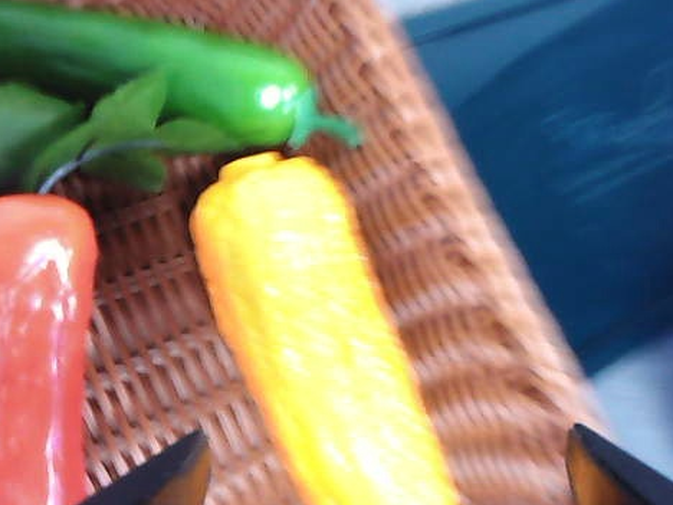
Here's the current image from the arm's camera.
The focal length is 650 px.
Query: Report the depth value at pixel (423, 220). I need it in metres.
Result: roughly 0.199 m
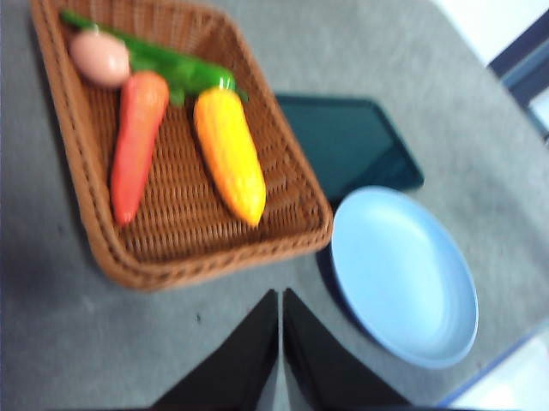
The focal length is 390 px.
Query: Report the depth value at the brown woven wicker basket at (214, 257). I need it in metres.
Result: roughly 0.277 m
